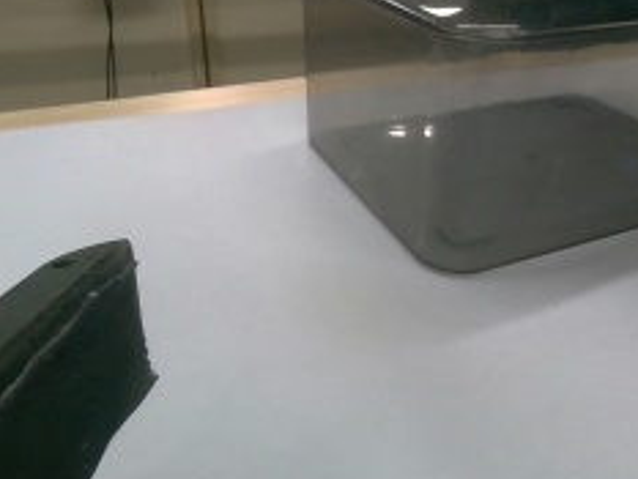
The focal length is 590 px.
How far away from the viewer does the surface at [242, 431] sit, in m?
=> 0.178
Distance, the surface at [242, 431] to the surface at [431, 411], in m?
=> 0.058
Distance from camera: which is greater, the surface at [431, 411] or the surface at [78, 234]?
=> surface at [78, 234]
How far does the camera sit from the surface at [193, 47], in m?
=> 1.453
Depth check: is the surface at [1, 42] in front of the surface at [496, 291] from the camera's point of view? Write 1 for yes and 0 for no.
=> 0
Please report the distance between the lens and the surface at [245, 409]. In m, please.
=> 0.185
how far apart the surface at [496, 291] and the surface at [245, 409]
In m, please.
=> 0.109
